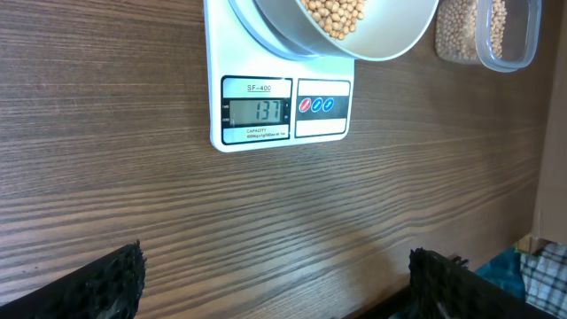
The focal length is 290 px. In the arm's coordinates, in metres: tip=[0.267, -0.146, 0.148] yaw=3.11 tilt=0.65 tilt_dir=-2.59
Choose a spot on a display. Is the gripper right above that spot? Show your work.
Display: at (251, 111)
Spot straight below the gripper: (175, 180)
Error right in the picture ≈ 0.059 m
Error up in the picture ≈ 0.057 m
Picture right, in the arm's axes = (cos(yaw), sin(yaw)) = (cos(3.11), sin(3.11)) = (-1.000, 0.032)
Picture up, in the arm's axes = (-sin(yaw), cos(yaw)) = (-0.032, -1.000)
Move = error right · picture right + error up · picture up = 0.059 · (-1.000, 0.032) + 0.057 · (-0.032, -1.000) = (-0.061, -0.055) m
Target = tip + move = (0.267, -0.146) + (-0.061, -0.055) = (0.206, -0.201) m
Distance to move = √((-0.061)² + (-0.055)²) = 0.082 m
Lined up (within 0.02 m)? 0.082 ≥ 0.02, so no
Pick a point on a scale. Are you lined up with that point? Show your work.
Scale: at (280, 88)
Spot straight below the gripper: (175, 180)
Error right in the picture ≈ 0.086 m
Error up in the picture ≈ 0.078 m
Picture right, in the arm's axes = (cos(yaw), sin(yaw)) = (cos(3.11), sin(3.11)) = (-1.000, 0.032)
Picture up, in the arm's axes = (-sin(yaw), cos(yaw)) = (-0.032, -1.000)
Move = error right · picture right + error up · picture up = 0.086 · (-1.000, 0.032) + 0.078 · (-0.032, -1.000) = (-0.088, -0.075) m
Target = tip + move = (0.267, -0.146) + (-0.088, -0.075) = (0.179, -0.221) m
Distance to move = √((-0.088)² + (-0.075)²) = 0.116 m
Lined up (within 0.02 m)? 0.116 ≥ 0.02, so no
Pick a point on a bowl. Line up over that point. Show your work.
Bowl: at (392, 26)
Spot straight below the gripper: (175, 180)
Error right in the picture ≈ 0.158 m
Error up in the picture ≈ 0.128 m
Picture right, in the arm's axes = (cos(yaw), sin(yaw)) = (cos(3.11), sin(3.11)) = (-1.000, 0.032)
Picture up, in the arm's axes = (-sin(yaw), cos(yaw)) = (-0.032, -1.000)
Move = error right · picture right + error up · picture up = 0.158 · (-1.000, 0.032) + 0.128 · (-0.032, -1.000) = (-0.162, -0.123) m
Target = tip + move = (0.267, -0.146) + (-0.162, -0.123) = (0.105, -0.269) m
Distance to move = √((-0.162)² + (-0.123)²) = 0.203 m
Lined up before moving (within 0.02 m)? 0.203 ≥ 0.02, so no
